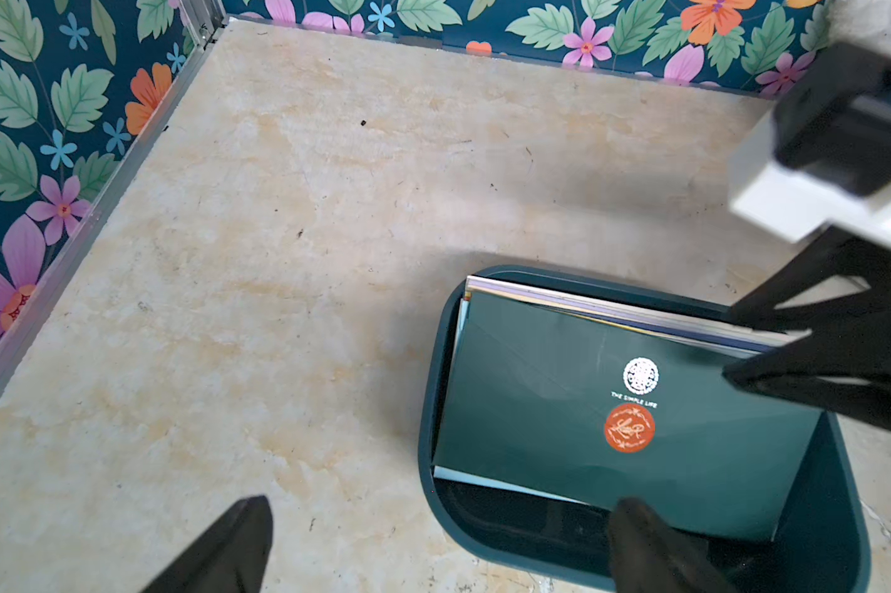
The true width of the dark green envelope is 0.100 metres.
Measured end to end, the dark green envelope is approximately 0.203 metres.
